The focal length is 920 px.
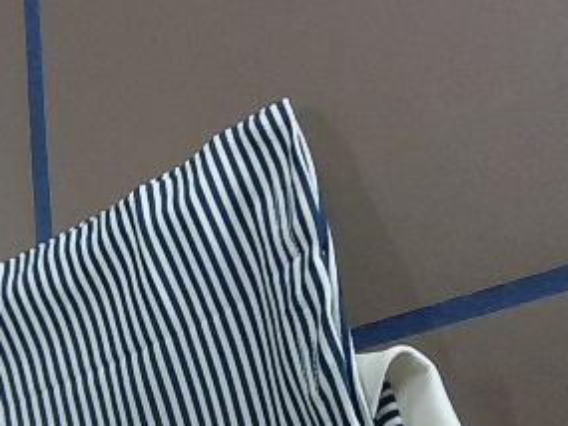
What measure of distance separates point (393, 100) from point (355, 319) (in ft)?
0.33

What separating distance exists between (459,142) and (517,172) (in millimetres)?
29

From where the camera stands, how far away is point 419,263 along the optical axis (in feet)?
1.21

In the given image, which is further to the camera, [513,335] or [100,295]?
[100,295]

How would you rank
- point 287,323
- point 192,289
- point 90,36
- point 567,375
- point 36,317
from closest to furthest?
point 567,375 < point 287,323 < point 192,289 < point 36,317 < point 90,36

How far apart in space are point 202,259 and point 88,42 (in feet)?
0.53

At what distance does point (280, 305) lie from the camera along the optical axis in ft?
1.23

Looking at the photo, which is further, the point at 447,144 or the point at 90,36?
the point at 90,36

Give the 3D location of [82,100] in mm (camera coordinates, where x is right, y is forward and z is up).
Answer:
(-105, 485, 58)

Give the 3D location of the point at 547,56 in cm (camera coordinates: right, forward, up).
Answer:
(10.7, 38.3, 6.3)

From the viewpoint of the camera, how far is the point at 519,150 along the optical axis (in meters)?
0.37

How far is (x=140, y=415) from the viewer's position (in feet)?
1.28

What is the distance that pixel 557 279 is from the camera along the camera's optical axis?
34.3 centimetres

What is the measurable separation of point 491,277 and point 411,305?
33mm

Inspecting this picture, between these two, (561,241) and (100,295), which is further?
(100,295)

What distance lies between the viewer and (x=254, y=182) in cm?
41.1

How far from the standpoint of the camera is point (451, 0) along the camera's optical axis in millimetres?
413

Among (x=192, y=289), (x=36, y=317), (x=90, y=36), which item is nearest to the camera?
(x=192, y=289)

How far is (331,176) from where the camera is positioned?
1.328ft

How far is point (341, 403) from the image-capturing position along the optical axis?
332mm

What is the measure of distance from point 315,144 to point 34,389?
17.2 centimetres

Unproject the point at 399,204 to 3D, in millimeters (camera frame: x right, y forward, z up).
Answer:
(48, 385, 4)

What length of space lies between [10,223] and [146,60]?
10.9cm
